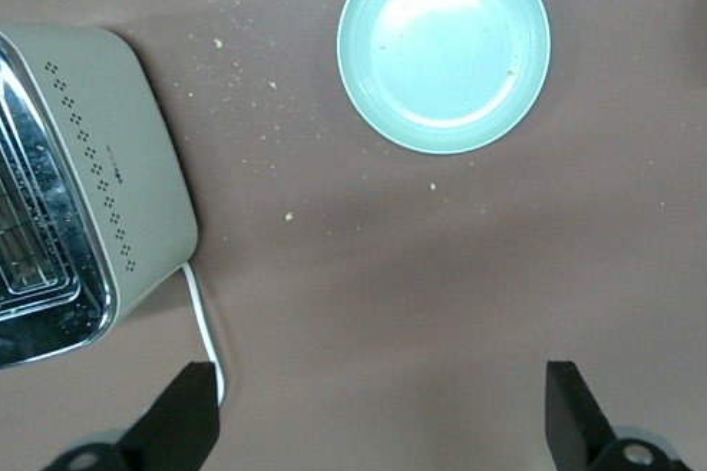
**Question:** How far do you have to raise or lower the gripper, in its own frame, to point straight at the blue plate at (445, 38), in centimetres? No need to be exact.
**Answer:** 15 cm up

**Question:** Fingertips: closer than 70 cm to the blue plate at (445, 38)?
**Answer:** yes

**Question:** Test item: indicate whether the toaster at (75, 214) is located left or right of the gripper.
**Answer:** left

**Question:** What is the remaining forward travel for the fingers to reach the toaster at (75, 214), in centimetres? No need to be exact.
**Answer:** about 22 cm

